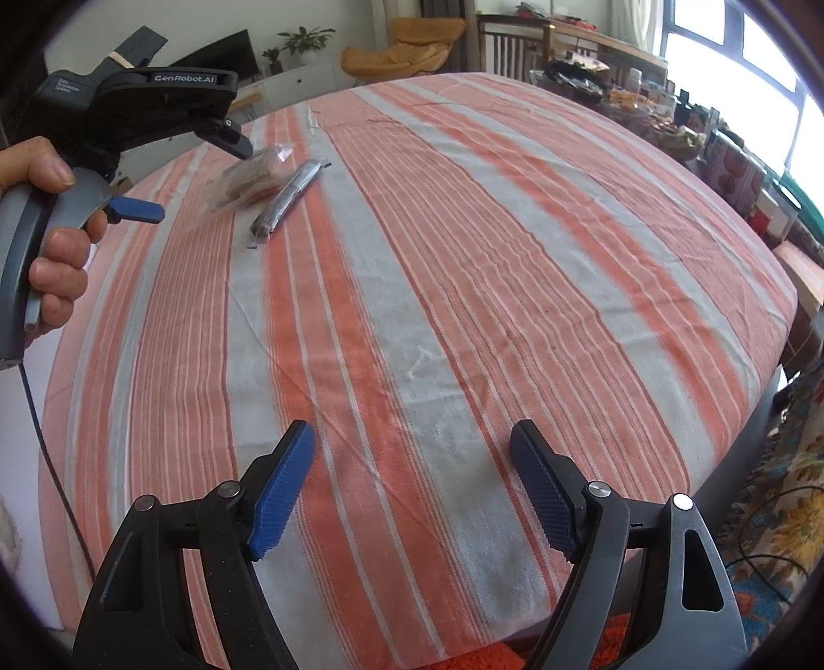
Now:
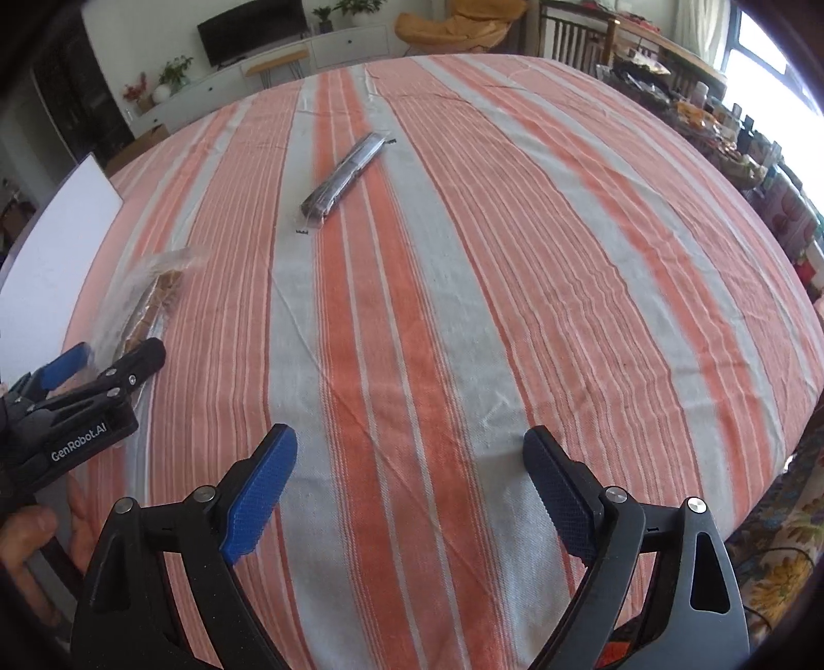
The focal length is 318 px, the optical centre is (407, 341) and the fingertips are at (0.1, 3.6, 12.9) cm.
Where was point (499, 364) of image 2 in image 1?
[420, 325]
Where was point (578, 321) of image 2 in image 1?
[494, 281]
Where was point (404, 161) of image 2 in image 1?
[338, 179]
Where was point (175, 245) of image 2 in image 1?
[147, 275]
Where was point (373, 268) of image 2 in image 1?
[310, 268]
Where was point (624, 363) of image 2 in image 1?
[545, 310]
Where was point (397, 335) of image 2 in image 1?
[331, 316]
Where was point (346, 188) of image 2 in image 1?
[288, 208]
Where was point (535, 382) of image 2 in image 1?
[455, 335]
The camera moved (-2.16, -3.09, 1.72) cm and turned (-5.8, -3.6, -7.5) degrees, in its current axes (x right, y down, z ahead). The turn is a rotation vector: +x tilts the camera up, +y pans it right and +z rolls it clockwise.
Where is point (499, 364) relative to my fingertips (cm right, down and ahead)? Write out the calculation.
Match in image 1: (420, 325)
Lens distortion: small
With the camera's turn undone = (420, 325) rotated by (5.8, 3.6, 7.5) degrees = (444, 296)
Shift in y = 296 - 364 = -68 px
Pixels from centre = 296 - 341 = -45 px
Depth = (focal length × move down - pixels from centre × move ahead) / shift = (318 × (-3.09) - (-45) × 1.72) / (-68) = (-982.62 - (-77.4)) / (-68) = -905.22 / (-68) = 13.3 cm
Right of the camera = (x - centre x) × depth / focal length = (499 - 407) × 13.3 / 318 = 3.8 cm
Down from the camera = (y - centre y) × depth / focal length = (364 - 341) × 13.3 / 318 = 1.0 cm
Offset = (right, down, depth) - fingertips = (3.8, 1.0, 13.3) - (0.1, 3.6, 12.9) = (3.7, -2.6, 0.4) cm
Between the fingers? no
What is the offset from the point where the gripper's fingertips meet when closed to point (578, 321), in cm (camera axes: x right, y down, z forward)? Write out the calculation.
Match in image 1: (494, 281)
Lens distortion: large, but it has little effect on this depth
With the camera's turn undone = (494, 281) rotated by (5.8, 3.6, 7.5) degrees = (528, 259)
Shift in y = 259 - 321 = -62 px
Pixels from centre = 259 - 341 = -82 px
Depth = (focal length × move down - pixels from centre × move ahead) / shift = (318 × (-3.09) - (-82) × 1.72) / (-62) = (-982.62 - (-141.04)) / (-62) = -841.58 / (-62) = 13.6 cm
Right of the camera ≈ 8.1 cm
Down from the camera ≈ -0.9 cm
Offset = (right, down, depth) - fingertips = (8.1, -0.9, 13.6) - (0.1, 3.6, 12.9) = (8.0, -4.5, 0.7) cm
Between the fingers? no
